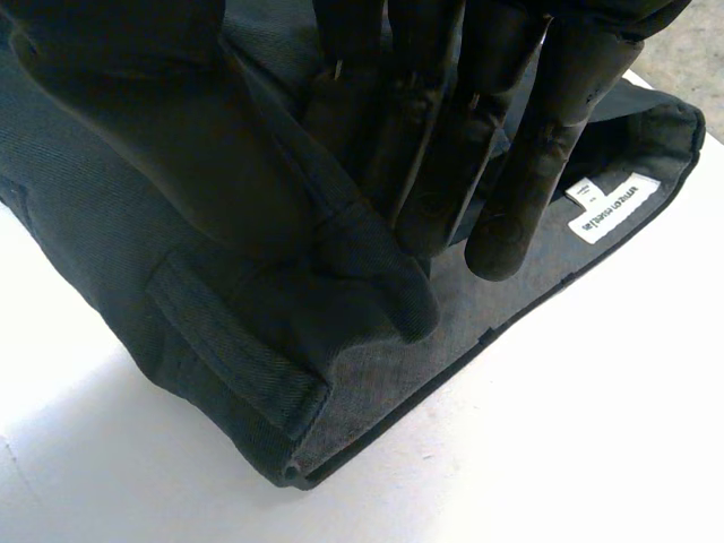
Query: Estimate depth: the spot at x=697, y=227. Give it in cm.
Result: 33.2 centimeters
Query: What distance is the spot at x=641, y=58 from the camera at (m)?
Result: 0.560 meters
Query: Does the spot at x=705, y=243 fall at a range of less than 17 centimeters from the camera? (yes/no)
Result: no
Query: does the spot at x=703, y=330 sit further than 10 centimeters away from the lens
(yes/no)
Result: yes
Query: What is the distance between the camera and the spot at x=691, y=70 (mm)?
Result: 532 millimeters
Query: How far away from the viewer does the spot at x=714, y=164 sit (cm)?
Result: 46.0 centimeters
